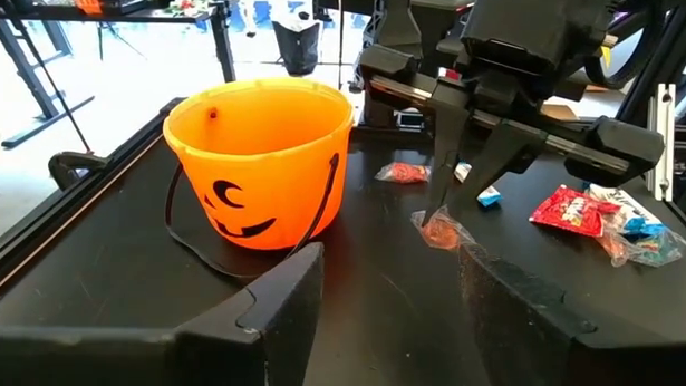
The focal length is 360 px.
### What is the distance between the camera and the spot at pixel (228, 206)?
approximately 326 mm

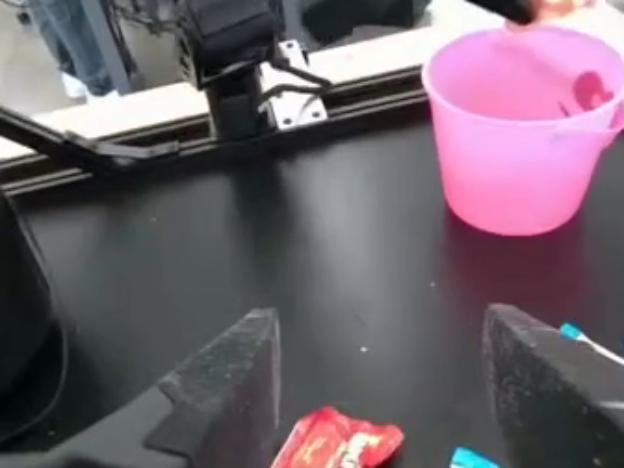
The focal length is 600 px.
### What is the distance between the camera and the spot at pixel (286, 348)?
approximately 431 mm

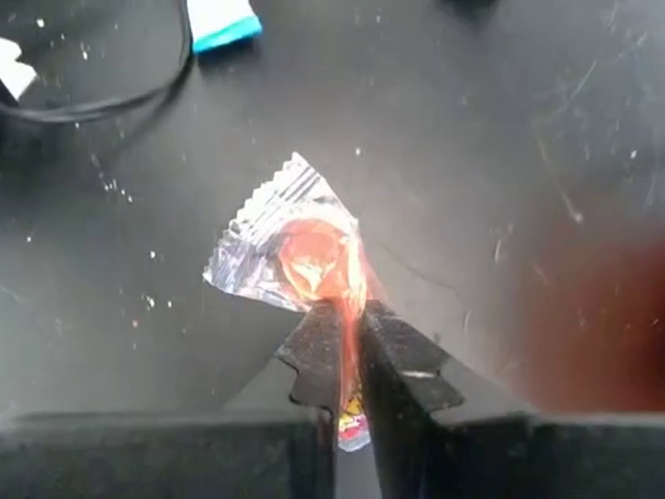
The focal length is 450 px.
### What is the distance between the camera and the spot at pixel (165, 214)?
approximately 194 mm

